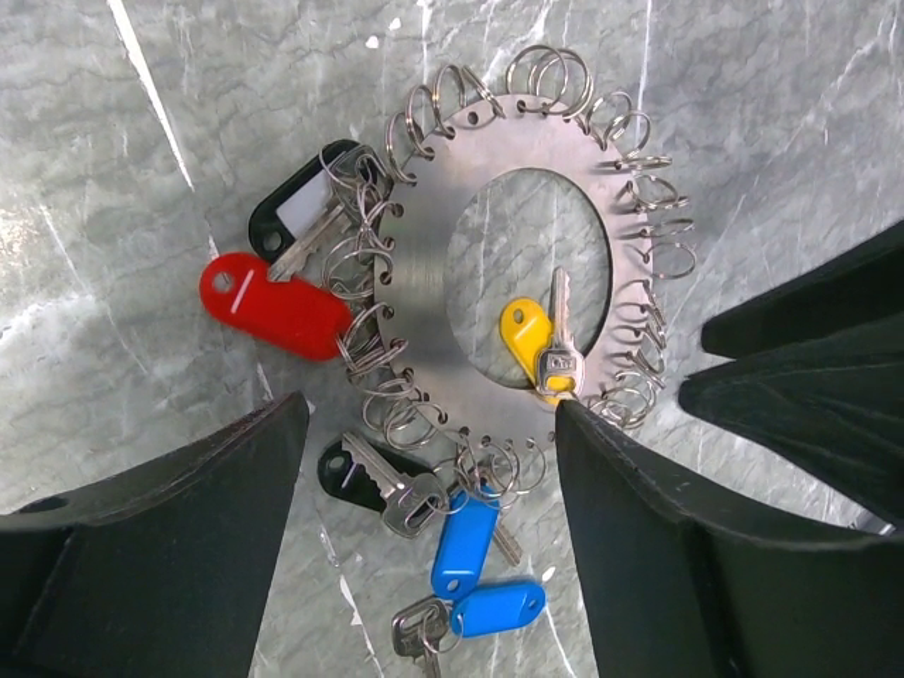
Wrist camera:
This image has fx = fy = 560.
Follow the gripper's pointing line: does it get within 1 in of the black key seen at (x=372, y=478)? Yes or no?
No.
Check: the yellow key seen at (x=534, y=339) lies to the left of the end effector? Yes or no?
No.
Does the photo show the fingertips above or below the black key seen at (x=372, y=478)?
Above.
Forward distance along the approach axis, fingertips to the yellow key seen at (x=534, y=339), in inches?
About 2.4 in.
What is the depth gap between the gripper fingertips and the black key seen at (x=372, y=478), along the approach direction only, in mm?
About 6 mm.
